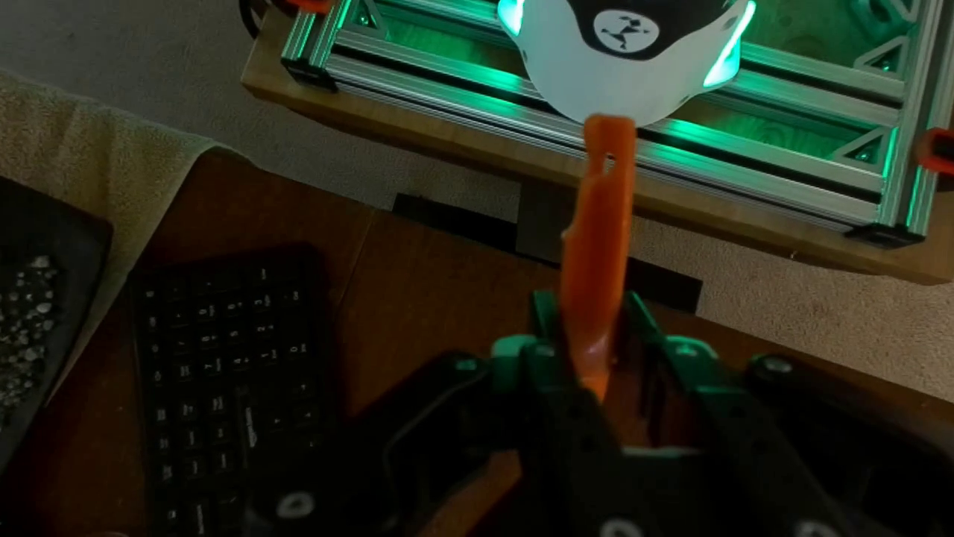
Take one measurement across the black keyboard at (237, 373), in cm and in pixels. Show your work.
True span ≈ 16.4 cm
Edge pixels: (229, 257), (246, 497)
Span in pixels = √((246 − 229)² + (497 − 257)²) = 241 px
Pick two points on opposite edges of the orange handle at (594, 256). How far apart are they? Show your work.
True span ≈ 1.7 cm
Edge pixels: (564, 253), (626, 260)
Span in pixels = √((626 − 564)² + (260 − 253)²) = 62 px
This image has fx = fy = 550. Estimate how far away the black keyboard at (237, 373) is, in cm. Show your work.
Depth = focal length × true span / span in pixels = 550 × 16.4 / 241 = 37.4 cm
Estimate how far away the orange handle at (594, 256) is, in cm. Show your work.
Depth = focal length × true span / span in pixels = 550 × 1.7 / 62 = 15.1 cm
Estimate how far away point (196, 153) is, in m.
0.420
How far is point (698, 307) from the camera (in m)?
1.115
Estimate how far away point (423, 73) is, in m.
0.431
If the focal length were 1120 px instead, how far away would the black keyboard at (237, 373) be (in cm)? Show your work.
Depth = focal length × true span / span in pixels = 1120 × 16.4 / 241 = 76.2 cm
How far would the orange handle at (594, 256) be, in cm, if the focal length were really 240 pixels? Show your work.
Depth = focal length × true span / span in pixels = 240 × 1.7 / 62 = 6.6 cm
